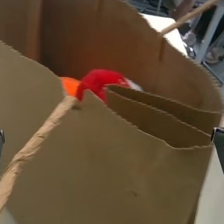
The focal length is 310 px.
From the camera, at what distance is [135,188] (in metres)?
0.15

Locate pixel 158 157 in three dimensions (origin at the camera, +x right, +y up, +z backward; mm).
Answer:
(20, -20, -138)

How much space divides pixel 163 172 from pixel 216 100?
0.05 m

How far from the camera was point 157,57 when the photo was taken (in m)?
0.22

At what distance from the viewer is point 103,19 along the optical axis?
0.26 meters

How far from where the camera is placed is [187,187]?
0.467ft

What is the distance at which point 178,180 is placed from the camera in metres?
0.14

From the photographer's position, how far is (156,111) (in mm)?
146

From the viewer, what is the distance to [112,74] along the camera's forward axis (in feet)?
0.68

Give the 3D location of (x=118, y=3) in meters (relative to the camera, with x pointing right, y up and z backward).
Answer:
(0.005, 0.086, -0.245)

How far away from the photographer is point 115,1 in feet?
0.81

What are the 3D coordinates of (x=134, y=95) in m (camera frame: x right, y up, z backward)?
(0.011, 0.008, -0.156)

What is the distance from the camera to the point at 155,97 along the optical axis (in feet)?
0.50
